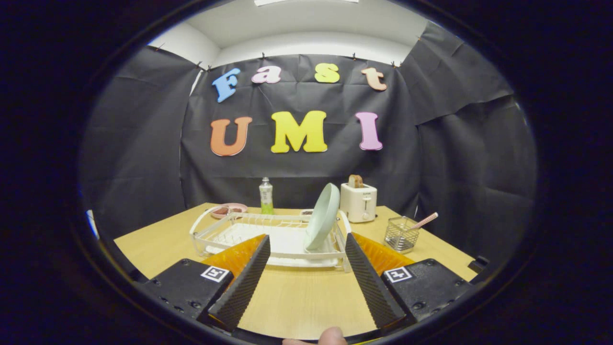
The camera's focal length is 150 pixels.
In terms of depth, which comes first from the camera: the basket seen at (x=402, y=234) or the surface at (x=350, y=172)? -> basket seen at (x=402, y=234)
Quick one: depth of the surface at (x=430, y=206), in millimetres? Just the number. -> 768
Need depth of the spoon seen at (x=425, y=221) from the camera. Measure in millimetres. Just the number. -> 312
